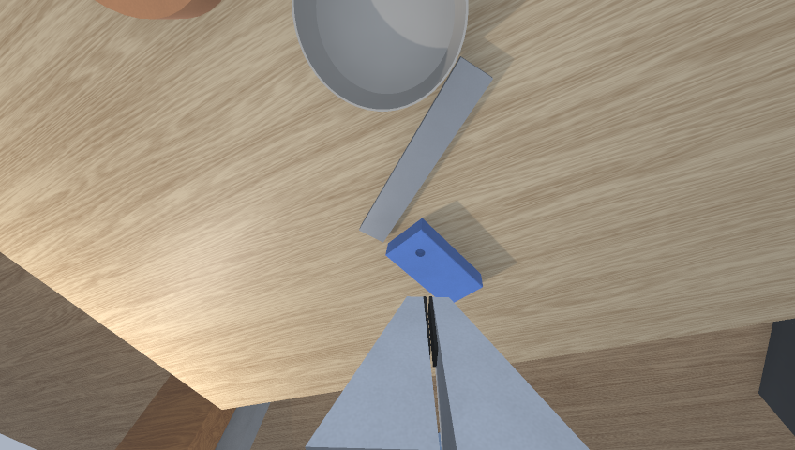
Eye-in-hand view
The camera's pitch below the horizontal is 56 deg.
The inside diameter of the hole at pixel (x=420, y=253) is 7 mm.
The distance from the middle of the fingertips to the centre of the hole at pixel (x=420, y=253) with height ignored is 55 mm.
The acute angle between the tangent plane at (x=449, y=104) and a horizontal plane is 0 deg.
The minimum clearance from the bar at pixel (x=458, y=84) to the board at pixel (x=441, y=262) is 6 mm.
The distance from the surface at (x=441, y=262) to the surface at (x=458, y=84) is 122 mm.
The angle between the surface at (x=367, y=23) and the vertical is 90 deg.
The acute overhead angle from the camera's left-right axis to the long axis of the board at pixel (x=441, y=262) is 45 deg.
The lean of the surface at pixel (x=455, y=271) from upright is 90 deg.
